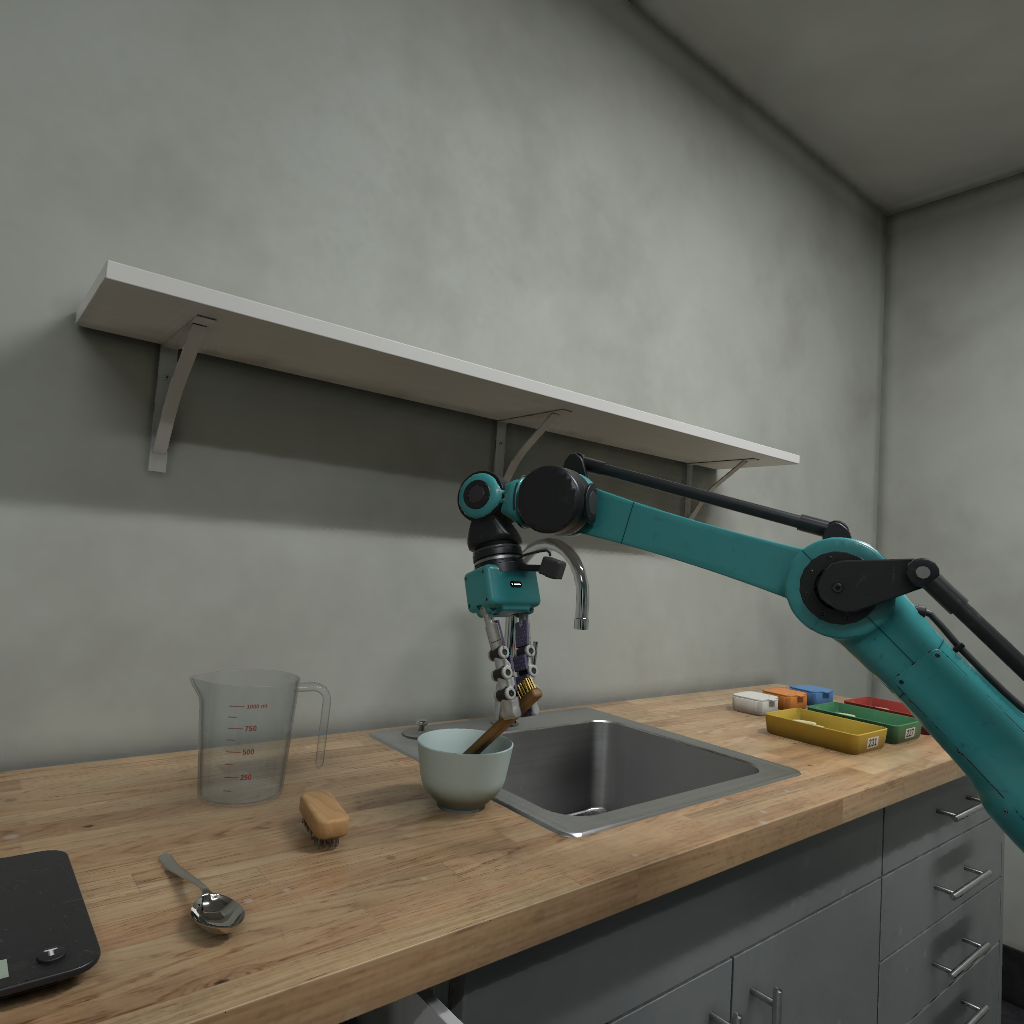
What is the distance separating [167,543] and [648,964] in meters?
0.854

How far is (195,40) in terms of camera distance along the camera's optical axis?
1056mm

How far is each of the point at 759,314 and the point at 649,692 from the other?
1148mm

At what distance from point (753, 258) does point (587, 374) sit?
2.656 ft

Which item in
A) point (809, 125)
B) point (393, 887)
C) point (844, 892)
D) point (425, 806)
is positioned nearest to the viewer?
point (393, 887)

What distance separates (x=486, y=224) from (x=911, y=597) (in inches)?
77.19

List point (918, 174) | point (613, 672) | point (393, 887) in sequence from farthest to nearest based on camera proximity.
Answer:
point (918, 174)
point (613, 672)
point (393, 887)

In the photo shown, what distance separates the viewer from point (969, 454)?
7.561 ft

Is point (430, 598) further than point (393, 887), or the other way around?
point (430, 598)

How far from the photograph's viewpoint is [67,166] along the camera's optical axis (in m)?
0.950

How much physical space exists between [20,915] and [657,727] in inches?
43.11

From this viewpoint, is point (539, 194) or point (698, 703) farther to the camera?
point (698, 703)

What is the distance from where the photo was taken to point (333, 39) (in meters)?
1.199

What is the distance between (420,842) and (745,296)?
69.10 inches

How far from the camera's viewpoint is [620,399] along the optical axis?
165.3cm

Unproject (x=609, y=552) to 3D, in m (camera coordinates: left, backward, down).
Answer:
(-0.229, -1.625, 0.095)

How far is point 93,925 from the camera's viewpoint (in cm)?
56.1

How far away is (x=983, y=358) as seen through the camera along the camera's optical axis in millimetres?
2299

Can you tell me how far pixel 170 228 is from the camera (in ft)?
3.386

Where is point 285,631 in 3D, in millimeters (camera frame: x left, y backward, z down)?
(373, -1137, 197)

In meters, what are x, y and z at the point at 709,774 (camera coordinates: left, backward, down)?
(-0.351, -1.226, 0.466)

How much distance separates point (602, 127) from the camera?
1622mm

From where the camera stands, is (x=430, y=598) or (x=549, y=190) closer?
(x=430, y=598)
